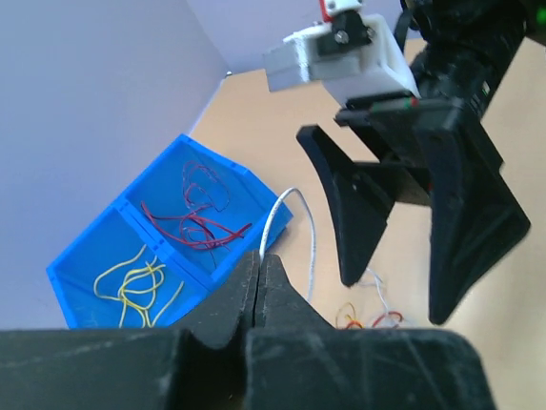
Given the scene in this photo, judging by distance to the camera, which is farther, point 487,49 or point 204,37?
point 204,37

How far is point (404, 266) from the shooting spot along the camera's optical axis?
43.2 centimetres

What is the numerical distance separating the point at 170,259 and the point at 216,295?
381mm

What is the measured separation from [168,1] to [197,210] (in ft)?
1.520

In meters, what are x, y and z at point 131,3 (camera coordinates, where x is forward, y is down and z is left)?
(0.724, -0.385, 0.270)

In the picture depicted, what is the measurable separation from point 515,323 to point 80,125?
692 mm

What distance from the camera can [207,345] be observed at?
41 millimetres

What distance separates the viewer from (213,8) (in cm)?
82.3

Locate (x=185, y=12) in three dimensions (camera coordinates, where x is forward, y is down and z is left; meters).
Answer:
(0.834, -0.423, 0.193)

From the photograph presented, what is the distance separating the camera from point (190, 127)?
34.04 inches

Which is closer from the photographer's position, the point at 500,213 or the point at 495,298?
the point at 500,213

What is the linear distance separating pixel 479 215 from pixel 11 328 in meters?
0.667

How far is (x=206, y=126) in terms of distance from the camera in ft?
2.758

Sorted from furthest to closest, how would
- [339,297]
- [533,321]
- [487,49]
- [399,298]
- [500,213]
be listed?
[339,297]
[399,298]
[533,321]
[487,49]
[500,213]

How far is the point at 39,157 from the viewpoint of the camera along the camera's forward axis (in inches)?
23.60

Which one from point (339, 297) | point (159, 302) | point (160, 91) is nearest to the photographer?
point (339, 297)

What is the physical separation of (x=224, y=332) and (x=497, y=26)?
262mm

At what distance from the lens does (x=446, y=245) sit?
7.92 inches

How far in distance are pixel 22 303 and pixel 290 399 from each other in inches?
27.47

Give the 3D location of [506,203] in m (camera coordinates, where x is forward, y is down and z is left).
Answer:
(0.201, -0.001, -0.128)

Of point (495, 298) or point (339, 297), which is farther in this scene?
point (339, 297)

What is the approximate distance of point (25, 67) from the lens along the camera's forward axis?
57.7cm

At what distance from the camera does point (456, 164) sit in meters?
0.182
